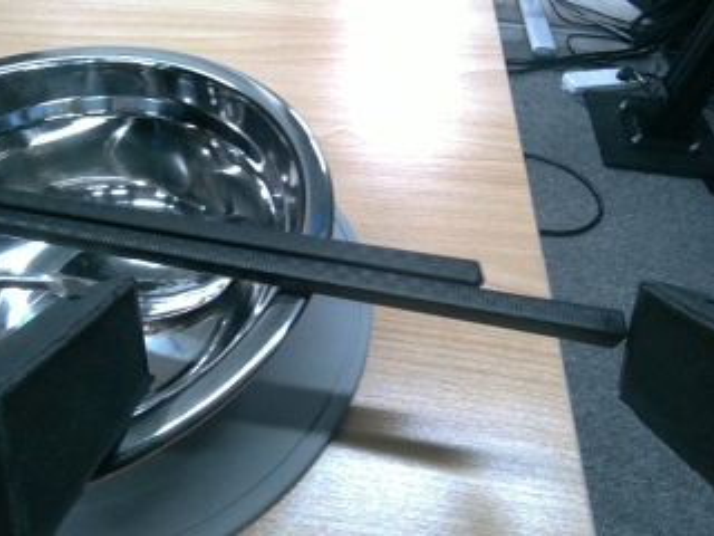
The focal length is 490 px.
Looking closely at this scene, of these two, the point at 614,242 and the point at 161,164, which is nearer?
the point at 161,164

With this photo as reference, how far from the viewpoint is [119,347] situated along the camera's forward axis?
7.4 centimetres

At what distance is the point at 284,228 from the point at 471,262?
0.190ft

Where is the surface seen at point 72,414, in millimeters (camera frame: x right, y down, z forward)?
(-38, 19, 63)

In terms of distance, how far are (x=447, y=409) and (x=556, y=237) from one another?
0.988m

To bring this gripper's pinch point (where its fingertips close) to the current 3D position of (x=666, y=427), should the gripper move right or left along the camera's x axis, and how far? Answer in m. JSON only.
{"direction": "right", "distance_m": 0.047}

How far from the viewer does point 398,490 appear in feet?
0.418

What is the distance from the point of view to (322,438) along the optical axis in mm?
131

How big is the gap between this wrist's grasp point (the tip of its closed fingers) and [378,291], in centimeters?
2.8

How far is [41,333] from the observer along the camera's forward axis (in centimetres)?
6.2

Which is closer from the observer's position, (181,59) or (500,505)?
(500,505)

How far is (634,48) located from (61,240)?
178.0 cm

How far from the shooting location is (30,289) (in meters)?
0.121

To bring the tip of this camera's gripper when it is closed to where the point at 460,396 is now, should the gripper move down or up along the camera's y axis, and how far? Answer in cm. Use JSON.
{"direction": "down", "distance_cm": 3.1}

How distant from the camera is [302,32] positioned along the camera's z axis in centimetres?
26.3

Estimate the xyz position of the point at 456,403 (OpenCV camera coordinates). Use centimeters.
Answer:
(2.9, 3.9, 14.3)

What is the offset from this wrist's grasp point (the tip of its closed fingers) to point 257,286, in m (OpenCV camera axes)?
(-0.032, -0.001, 0.020)

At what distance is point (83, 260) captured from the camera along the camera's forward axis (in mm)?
136

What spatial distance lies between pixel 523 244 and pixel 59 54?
0.556 ft

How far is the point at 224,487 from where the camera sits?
12.0 centimetres

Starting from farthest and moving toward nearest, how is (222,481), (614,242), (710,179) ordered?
(710,179) → (614,242) → (222,481)

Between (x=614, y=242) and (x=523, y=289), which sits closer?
(x=523, y=289)

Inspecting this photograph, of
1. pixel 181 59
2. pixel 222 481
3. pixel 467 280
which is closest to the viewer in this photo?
pixel 467 280

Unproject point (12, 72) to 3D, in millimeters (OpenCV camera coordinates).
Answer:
(-105, -60, 143)

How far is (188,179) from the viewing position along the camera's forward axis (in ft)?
0.524

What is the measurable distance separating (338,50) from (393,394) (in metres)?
0.190

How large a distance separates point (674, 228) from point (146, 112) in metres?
1.193
